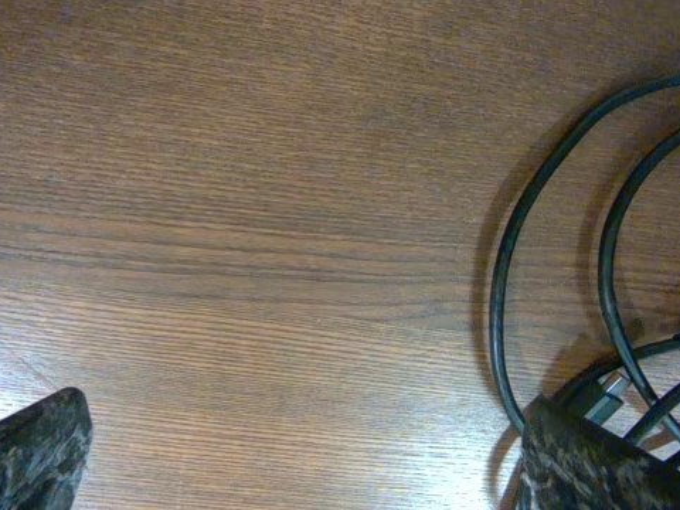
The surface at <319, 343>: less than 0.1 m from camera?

No

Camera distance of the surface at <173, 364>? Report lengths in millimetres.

192 mm

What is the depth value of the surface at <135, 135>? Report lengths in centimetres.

17.5 cm

